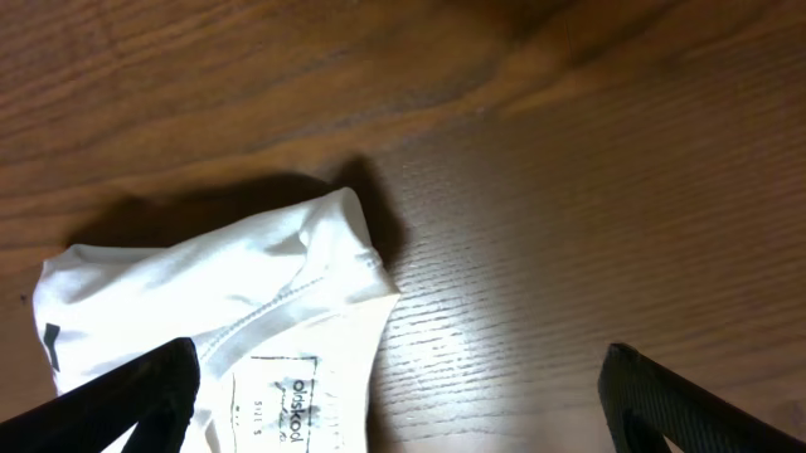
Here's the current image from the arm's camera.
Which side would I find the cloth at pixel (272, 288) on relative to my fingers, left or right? left
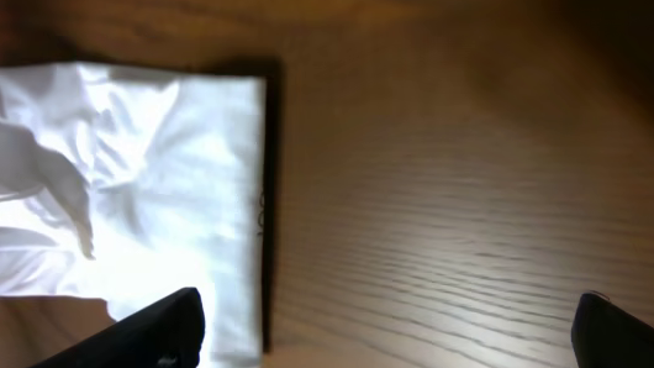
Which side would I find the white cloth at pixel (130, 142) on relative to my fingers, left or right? left
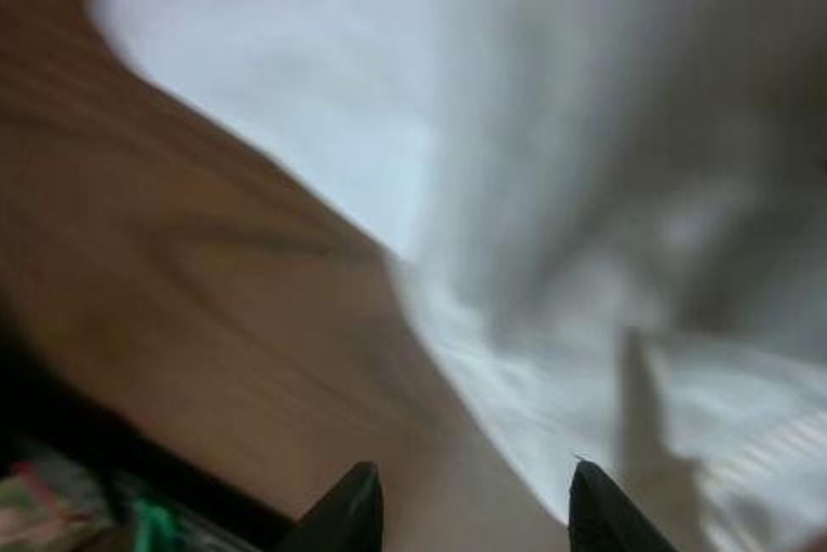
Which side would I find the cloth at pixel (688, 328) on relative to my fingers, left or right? right
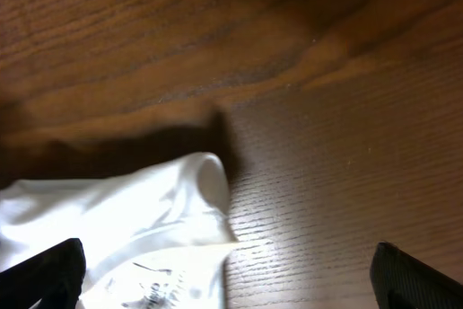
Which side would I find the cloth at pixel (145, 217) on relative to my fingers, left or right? left
